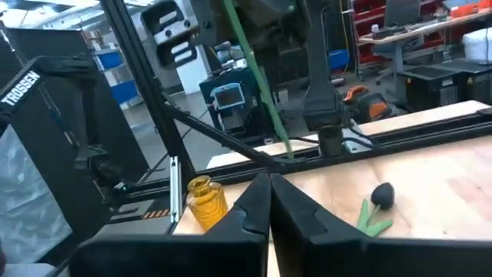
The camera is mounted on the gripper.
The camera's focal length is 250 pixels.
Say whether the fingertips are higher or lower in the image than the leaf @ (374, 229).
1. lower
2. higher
2
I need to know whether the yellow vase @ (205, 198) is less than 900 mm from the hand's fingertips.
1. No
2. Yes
2
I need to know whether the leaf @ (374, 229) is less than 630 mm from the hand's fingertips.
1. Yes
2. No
1
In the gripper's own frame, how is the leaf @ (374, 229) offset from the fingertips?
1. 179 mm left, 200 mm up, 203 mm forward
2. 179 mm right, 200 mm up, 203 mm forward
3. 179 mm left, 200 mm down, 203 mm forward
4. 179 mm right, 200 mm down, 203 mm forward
4
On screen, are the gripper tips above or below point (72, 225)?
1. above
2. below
1
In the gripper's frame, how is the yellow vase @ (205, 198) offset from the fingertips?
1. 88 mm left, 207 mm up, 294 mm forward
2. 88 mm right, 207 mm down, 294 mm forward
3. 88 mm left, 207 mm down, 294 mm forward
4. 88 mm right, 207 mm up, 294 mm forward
3
